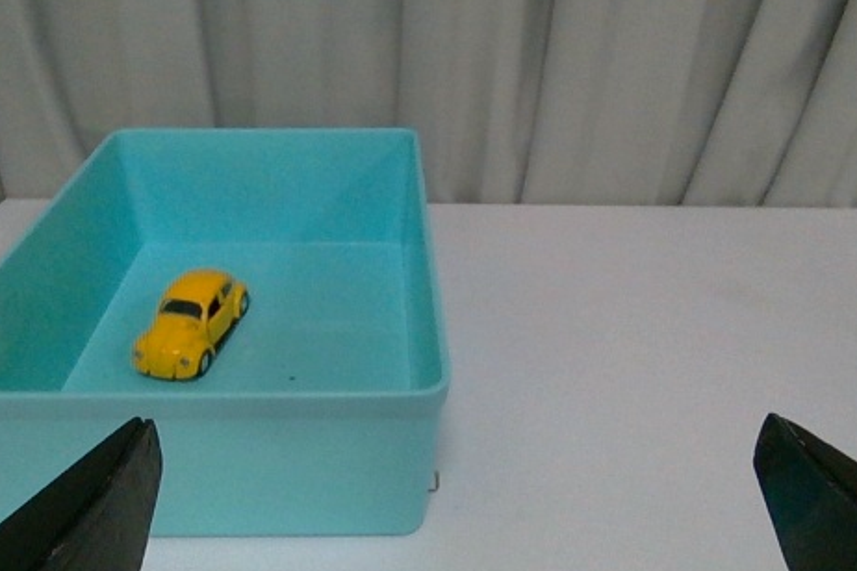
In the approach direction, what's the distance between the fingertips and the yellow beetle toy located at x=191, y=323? Roughly 30.6 centimeters
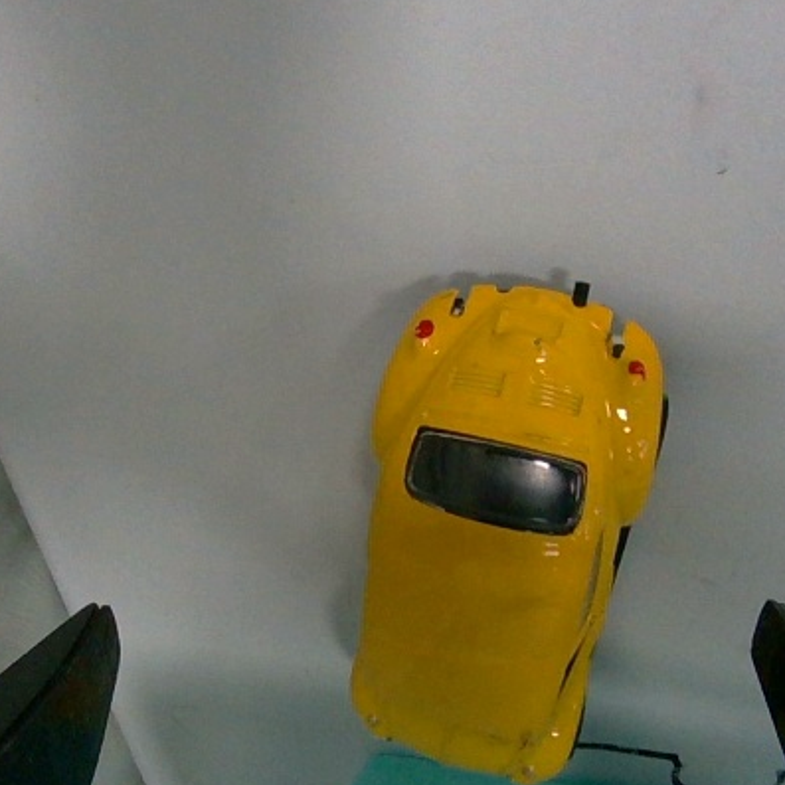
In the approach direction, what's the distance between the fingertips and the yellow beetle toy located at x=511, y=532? Roughly 1.7 centimeters
